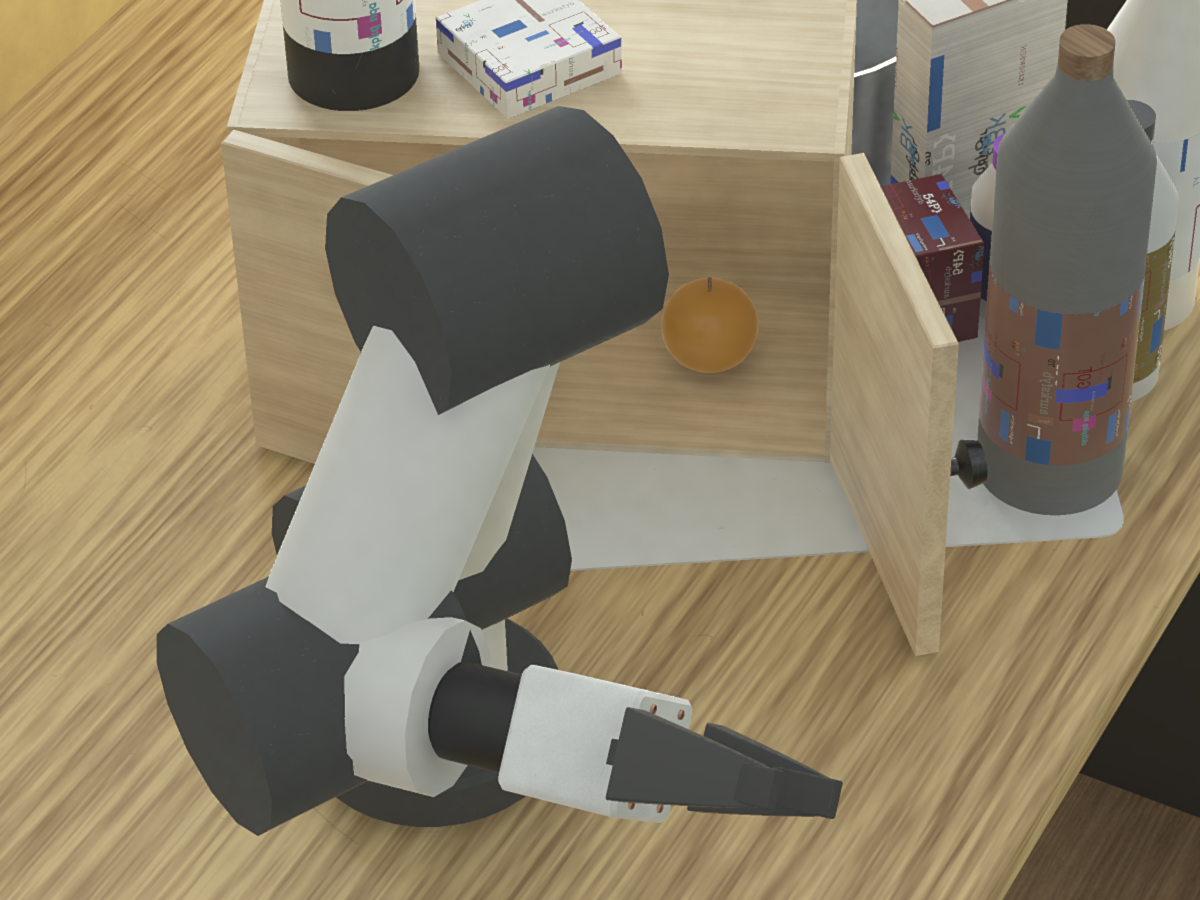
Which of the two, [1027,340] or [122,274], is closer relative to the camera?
[1027,340]

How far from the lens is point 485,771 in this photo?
1873 mm

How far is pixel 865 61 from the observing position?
2390 mm

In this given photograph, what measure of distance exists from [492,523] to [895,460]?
11.22 inches

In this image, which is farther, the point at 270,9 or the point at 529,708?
the point at 270,9

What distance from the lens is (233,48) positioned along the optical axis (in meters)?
2.429

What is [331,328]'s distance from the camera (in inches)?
79.49

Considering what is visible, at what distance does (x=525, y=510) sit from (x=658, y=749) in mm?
302

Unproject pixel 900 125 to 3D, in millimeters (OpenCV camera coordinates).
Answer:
(191, -206, 2213)

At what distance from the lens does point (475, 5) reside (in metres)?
2.009

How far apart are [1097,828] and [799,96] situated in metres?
1.262

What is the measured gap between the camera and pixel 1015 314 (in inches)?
77.71

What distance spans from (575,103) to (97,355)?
0.390m

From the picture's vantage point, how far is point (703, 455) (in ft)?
6.907

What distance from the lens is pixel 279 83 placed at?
6.567ft

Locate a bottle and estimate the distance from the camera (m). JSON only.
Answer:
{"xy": [1066, 286], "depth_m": 1.943}

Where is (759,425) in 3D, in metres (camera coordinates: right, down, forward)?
(0.097, -0.015, 2.116)

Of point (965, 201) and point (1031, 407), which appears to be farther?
point (965, 201)
